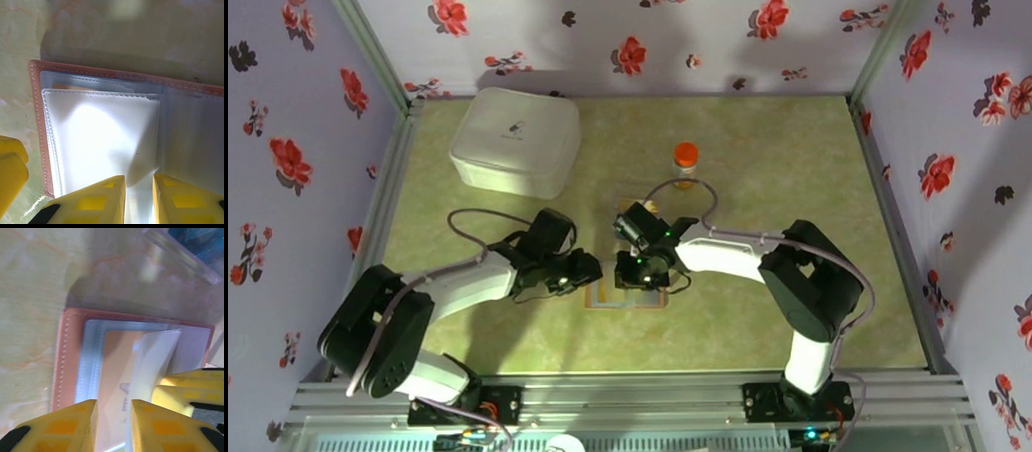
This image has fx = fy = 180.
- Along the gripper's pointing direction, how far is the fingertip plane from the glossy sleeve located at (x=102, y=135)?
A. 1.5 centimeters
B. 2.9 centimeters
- A
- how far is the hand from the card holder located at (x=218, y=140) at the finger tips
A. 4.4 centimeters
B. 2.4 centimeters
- A
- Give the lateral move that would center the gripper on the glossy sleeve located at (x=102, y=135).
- Left by 2.0 centimeters.
